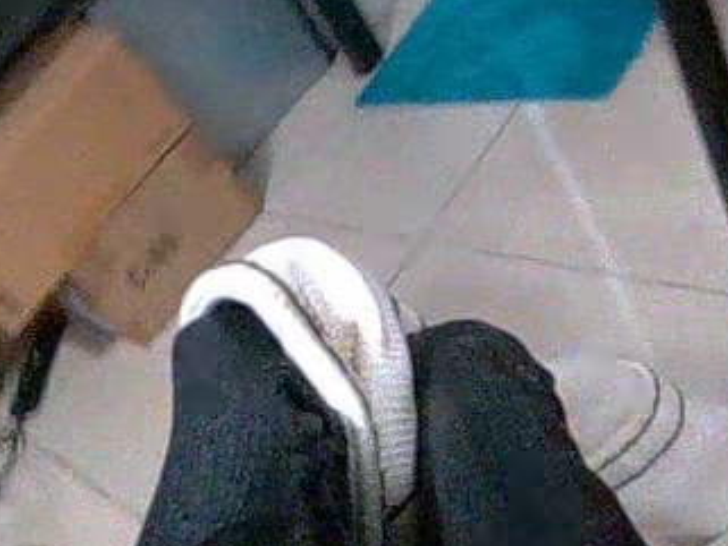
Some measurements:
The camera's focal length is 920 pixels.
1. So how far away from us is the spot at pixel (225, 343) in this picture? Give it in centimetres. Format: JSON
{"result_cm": 8.0}
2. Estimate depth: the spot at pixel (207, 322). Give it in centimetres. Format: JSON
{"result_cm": 8.3}
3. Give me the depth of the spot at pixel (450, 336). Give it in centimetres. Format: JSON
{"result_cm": 8.7}
